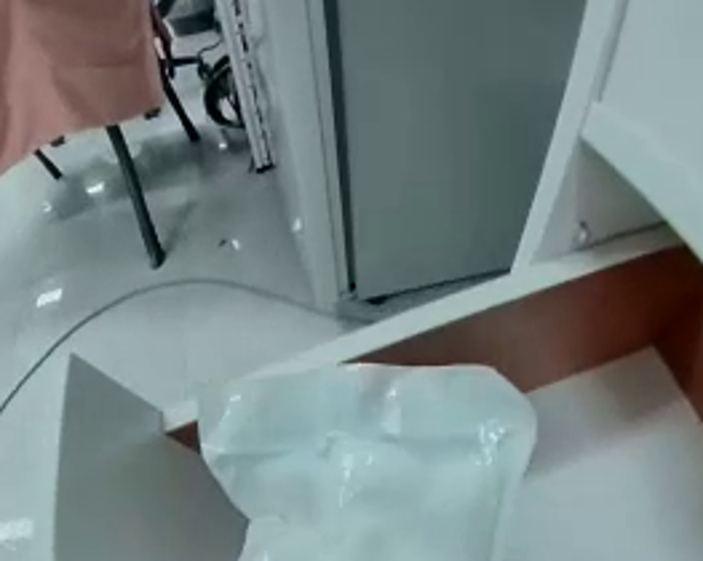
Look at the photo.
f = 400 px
[request] please estimate depth for the surface at (9, 378)
I need it in centimetres.
[reply] 66.7 cm from the camera.
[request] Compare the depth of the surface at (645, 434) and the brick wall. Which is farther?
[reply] This photo doesn't show any brick wall.
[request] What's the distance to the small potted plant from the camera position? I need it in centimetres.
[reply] The camera can't see the small potted plant from here.
[request] Where in the image can you see the drawer floor?
[reply] (656, 540)
